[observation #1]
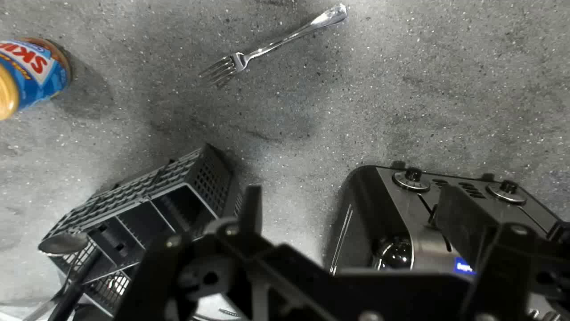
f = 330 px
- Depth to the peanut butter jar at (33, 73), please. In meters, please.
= 0.360
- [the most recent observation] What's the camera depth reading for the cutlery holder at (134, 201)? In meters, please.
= 0.379
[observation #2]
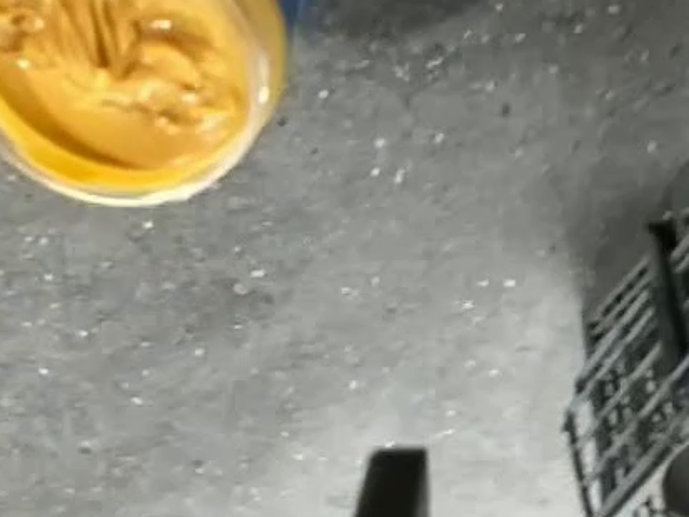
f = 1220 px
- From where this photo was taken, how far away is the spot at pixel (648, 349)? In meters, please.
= 0.370
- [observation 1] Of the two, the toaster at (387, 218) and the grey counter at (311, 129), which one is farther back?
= grey counter
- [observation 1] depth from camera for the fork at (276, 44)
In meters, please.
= 0.414
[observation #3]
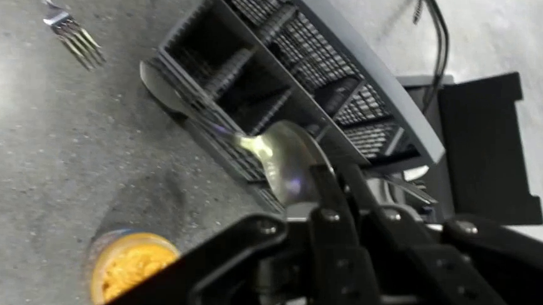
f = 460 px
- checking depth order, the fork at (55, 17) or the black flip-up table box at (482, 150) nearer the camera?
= fork
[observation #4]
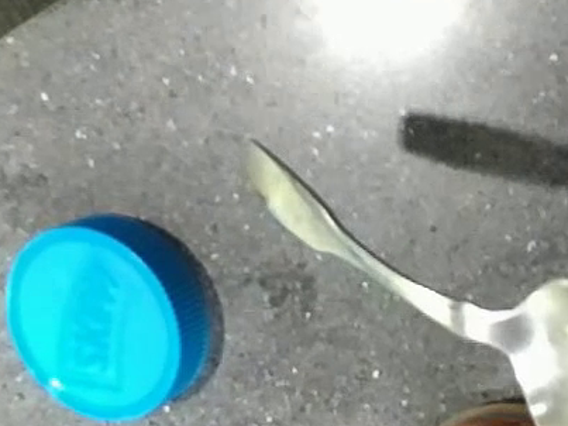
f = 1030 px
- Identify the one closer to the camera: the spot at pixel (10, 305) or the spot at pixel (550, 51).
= spot at pixel (550, 51)
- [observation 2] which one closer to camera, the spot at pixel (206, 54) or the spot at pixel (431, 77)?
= spot at pixel (206, 54)
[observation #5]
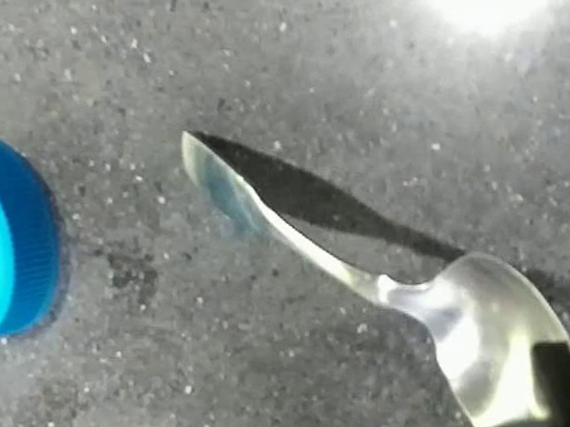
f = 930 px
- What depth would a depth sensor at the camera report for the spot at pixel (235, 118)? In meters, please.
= 0.287
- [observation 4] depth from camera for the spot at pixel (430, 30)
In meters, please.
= 0.324
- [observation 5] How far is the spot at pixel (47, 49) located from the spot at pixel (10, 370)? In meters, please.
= 0.126
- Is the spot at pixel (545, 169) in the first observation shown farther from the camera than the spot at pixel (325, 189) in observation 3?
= yes
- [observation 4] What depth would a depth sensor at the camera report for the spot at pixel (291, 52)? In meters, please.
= 0.350
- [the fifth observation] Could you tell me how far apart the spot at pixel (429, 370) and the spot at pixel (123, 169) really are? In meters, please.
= 0.125
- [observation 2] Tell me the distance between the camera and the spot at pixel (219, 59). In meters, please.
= 0.290
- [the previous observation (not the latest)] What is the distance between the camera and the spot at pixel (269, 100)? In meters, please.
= 0.357
